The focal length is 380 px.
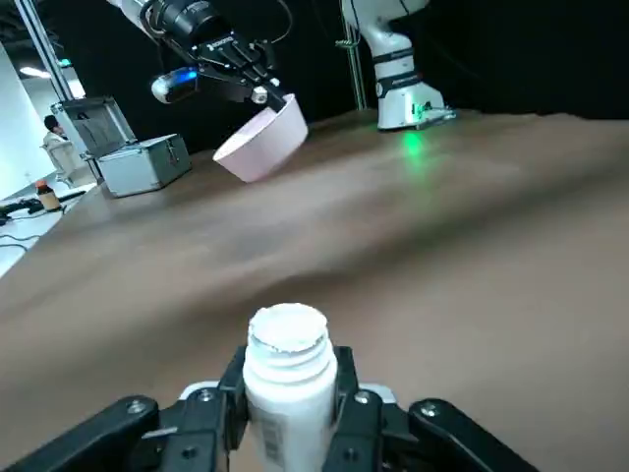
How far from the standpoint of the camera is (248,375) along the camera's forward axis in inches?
4.87

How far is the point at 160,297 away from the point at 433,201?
39.8 cm

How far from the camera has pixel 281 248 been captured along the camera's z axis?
0.525m

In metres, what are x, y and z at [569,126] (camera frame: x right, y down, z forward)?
(0.510, -0.232, 0.761)

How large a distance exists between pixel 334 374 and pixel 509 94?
1.050m

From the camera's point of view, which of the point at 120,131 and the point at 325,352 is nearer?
the point at 325,352

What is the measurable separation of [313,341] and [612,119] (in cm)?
89.0

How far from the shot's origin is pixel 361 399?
106mm

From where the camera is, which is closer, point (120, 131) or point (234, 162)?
point (234, 162)

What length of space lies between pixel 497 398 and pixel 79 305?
1.657 feet

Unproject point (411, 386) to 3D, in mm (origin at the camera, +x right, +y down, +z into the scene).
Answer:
(66, 101, 264)

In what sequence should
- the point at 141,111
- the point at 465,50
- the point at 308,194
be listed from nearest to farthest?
the point at 308,194, the point at 465,50, the point at 141,111

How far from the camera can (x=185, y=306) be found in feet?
1.435

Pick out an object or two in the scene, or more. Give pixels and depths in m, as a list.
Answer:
- white bottle [291, 393]: 0.119 m

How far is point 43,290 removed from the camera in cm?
57.8

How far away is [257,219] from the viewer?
25.77 inches

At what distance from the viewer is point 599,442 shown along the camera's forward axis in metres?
0.204

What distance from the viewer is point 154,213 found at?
2.795ft
